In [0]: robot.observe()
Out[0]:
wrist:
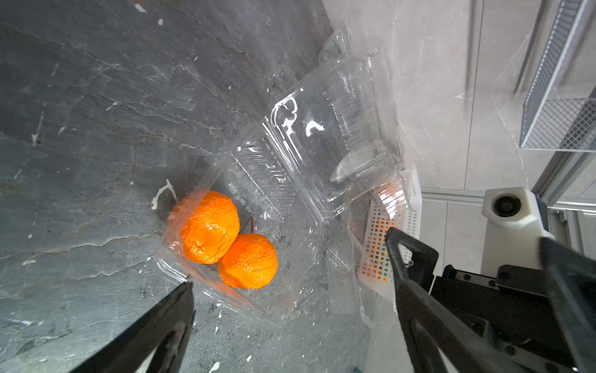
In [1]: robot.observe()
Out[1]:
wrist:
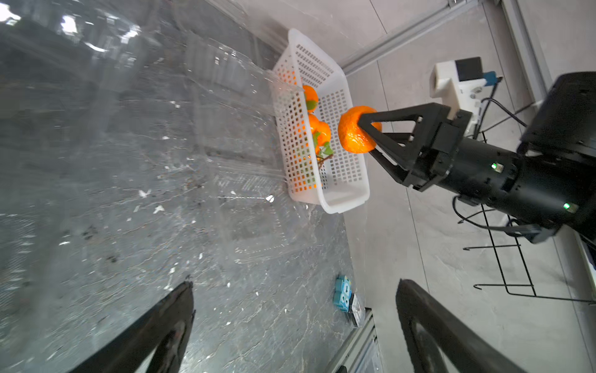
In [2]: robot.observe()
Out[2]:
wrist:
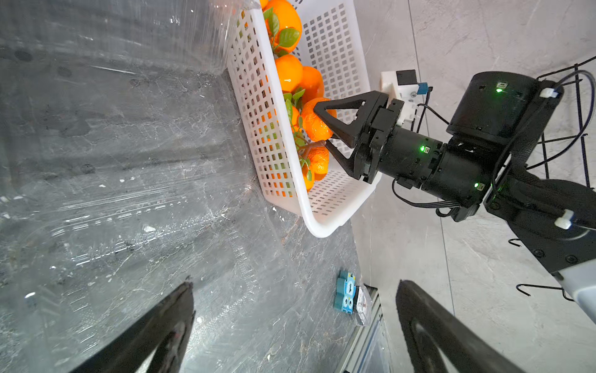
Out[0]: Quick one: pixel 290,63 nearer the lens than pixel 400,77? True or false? True.
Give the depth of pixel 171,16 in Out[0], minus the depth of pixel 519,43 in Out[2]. -14.7 cm.
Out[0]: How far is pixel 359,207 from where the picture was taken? 54.1 cm.
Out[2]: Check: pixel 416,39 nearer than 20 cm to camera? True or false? False.
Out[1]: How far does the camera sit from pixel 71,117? 21.3 cm.
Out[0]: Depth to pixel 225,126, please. 22.2 cm.
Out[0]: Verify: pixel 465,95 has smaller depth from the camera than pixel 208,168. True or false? False.
